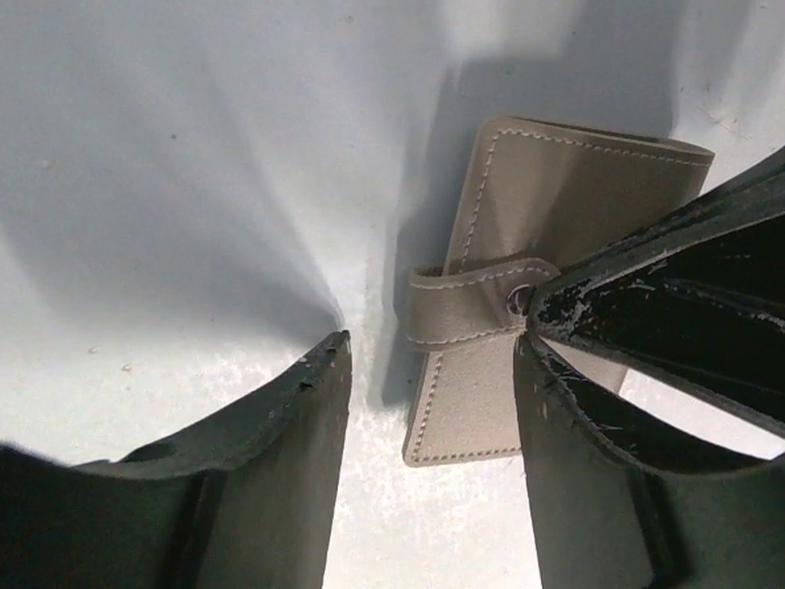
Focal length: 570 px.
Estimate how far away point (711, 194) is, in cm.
13.9
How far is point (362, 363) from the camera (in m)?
0.160
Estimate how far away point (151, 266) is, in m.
0.119
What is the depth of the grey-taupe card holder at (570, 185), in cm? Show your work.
Real size: about 9.9 cm
Edge pixels: (410, 419), (609, 132)
Size in the image = sqrt((609 - 410)^2 + (419 - 132)^2) = 349 px
Distance from the camera = focal length * real size / size in the image = 570 * 9.9 / 349 = 16.2 cm
